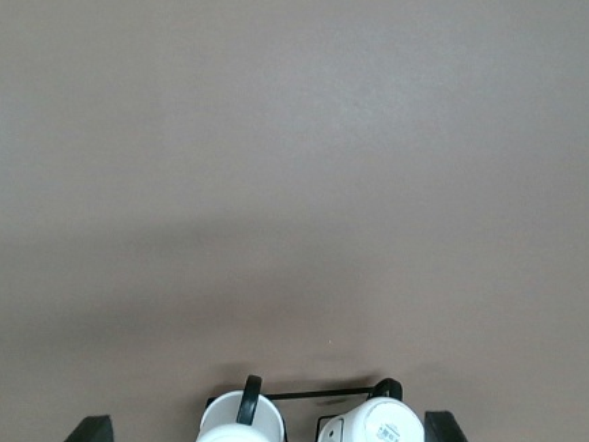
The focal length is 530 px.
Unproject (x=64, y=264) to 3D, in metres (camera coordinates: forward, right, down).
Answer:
(0.629, -0.273, 0.052)

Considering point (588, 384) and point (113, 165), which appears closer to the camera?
point (113, 165)

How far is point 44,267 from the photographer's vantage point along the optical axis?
62.9 centimetres

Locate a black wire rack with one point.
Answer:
(295, 399)

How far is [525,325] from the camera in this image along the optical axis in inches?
25.28

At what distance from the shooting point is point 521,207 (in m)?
0.620

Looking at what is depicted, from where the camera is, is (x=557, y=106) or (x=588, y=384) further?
(x=588, y=384)

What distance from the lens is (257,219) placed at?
2.041ft

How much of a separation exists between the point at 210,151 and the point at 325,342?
268mm

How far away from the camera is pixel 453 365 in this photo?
2.130 feet

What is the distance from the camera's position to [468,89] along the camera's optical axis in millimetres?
600

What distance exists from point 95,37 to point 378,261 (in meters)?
0.411

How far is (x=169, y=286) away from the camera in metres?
0.634

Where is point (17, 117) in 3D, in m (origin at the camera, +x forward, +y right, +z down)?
(0.603, -0.315, -0.117)

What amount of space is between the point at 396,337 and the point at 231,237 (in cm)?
23.6

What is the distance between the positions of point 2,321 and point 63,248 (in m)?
0.121

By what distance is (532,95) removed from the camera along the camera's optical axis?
601mm
